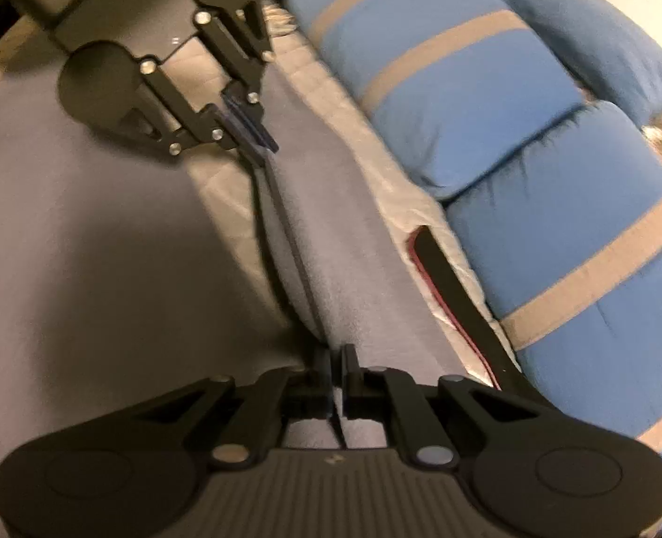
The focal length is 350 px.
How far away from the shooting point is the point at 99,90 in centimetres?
15.0

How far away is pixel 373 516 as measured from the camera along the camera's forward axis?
42mm

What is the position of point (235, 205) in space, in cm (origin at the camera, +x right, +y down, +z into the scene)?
(-6.9, -4.6, 24.2)

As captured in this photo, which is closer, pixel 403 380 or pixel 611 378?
pixel 403 380

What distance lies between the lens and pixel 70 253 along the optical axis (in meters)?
0.14

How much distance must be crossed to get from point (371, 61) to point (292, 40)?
19.4cm

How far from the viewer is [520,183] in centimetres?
38.0

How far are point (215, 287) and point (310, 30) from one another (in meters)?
0.60

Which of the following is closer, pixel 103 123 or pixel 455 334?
pixel 103 123

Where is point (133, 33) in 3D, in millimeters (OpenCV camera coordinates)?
(-114, -136, 141)

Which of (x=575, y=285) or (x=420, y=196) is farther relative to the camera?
(x=420, y=196)

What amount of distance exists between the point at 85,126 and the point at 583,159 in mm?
512

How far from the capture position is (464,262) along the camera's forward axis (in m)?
0.41

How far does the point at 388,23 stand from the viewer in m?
0.47

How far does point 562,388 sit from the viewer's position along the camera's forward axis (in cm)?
31.6

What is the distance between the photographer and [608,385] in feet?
0.93

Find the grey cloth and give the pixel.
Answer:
(325, 214)

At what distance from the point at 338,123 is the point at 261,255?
0.29 meters
